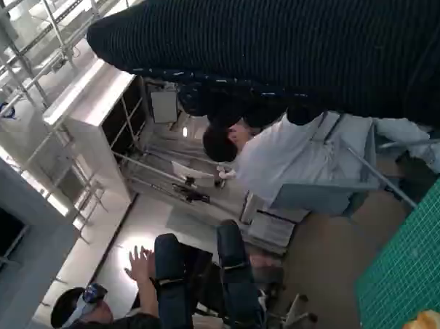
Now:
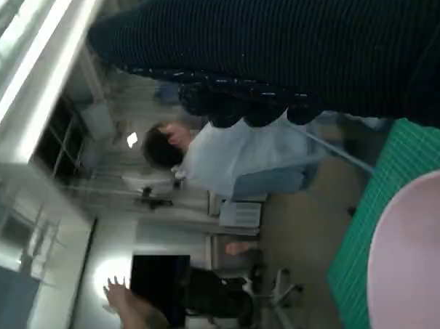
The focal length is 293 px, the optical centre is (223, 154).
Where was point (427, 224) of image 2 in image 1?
out of view
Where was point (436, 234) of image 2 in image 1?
out of view
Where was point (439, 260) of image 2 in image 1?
out of view
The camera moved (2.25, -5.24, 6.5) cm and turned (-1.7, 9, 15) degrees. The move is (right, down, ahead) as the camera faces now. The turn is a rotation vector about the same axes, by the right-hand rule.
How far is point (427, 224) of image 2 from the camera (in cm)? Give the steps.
In image 1: out of view, so can't triangulate
Depth by eye ≈ 24.0 cm
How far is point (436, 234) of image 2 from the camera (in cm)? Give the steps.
In image 1: out of view, so can't triangulate
Depth by eye ≈ 24.3 cm
